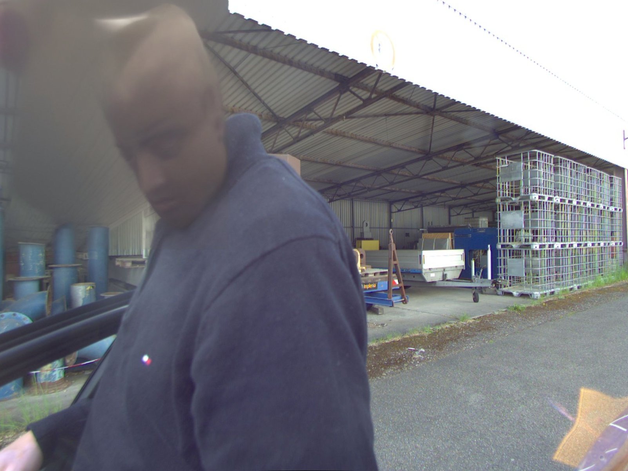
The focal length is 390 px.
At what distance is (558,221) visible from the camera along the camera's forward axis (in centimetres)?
1080

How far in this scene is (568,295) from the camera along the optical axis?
369 inches

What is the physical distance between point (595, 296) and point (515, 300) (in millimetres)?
2398

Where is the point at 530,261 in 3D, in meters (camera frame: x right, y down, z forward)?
(6.23, 0.67, 10.33)

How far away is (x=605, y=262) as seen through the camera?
42.4 ft

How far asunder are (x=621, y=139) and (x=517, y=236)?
673 cm

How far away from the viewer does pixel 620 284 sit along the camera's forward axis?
11587mm

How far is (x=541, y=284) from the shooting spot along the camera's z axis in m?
10.5

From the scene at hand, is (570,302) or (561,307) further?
(570,302)

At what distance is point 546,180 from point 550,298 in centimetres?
275

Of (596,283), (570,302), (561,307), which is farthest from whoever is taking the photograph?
(596,283)

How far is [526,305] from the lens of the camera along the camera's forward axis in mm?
8016

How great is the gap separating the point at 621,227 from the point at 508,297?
26.0 feet

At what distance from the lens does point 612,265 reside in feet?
45.4

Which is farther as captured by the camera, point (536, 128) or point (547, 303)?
point (536, 128)

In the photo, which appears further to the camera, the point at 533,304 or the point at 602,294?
the point at 602,294

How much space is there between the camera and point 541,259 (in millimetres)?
10062

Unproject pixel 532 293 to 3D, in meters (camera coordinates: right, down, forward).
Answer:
(5.76, 1.37, 9.49)

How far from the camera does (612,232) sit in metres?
12.7

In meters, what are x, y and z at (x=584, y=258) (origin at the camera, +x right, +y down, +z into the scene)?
(8.36, 0.65, 11.19)

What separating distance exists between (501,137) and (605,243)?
5190mm

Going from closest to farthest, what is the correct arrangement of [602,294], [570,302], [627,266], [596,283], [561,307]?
[561,307] → [570,302] → [602,294] → [596,283] → [627,266]

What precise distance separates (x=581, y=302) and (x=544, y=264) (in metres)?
2.58
